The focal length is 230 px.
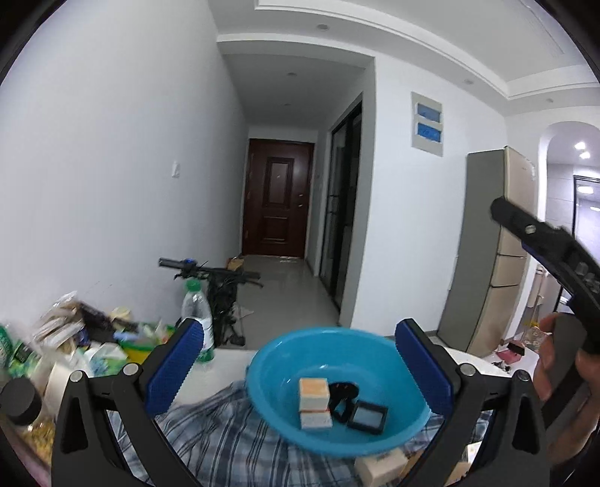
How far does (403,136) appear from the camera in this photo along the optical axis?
4.707ft

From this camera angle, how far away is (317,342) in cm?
50.7

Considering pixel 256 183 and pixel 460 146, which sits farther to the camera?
pixel 256 183

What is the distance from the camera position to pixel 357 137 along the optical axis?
6.955 feet

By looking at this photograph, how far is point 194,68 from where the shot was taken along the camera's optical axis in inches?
37.98

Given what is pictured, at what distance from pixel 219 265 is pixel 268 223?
1.803 meters

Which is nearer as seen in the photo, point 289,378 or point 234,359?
point 289,378

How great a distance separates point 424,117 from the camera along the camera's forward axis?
1.396 meters

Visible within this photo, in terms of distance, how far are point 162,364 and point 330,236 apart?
2.995 meters

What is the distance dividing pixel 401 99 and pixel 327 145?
1.824 meters

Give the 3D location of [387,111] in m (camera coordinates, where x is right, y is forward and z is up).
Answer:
(0.652, 1.382, 1.049)

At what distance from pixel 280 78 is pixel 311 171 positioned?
218.7cm

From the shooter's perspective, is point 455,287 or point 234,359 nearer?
point 234,359

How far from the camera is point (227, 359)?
513 millimetres

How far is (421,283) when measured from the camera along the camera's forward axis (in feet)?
5.687

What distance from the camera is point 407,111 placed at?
1383mm

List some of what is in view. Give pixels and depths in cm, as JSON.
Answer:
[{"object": "orange-topped box", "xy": [314, 390], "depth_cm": 35.9}, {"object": "blue basin", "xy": [284, 359], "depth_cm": 45.4}]

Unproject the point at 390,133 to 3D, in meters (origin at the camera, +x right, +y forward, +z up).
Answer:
(0.665, 1.427, 0.873)
